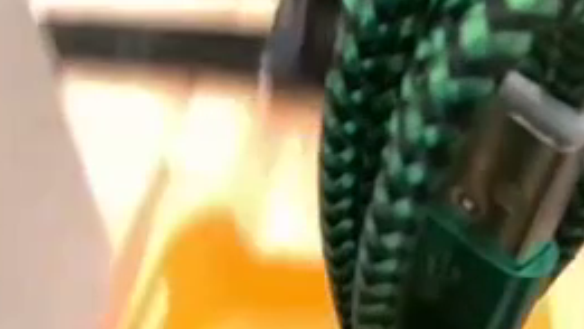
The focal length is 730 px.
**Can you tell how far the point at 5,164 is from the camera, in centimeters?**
18.2

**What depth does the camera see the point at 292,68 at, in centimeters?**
64.1

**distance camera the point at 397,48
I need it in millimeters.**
64

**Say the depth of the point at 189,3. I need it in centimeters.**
75.3

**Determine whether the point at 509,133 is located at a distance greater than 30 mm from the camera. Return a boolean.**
true

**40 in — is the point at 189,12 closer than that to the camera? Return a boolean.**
true

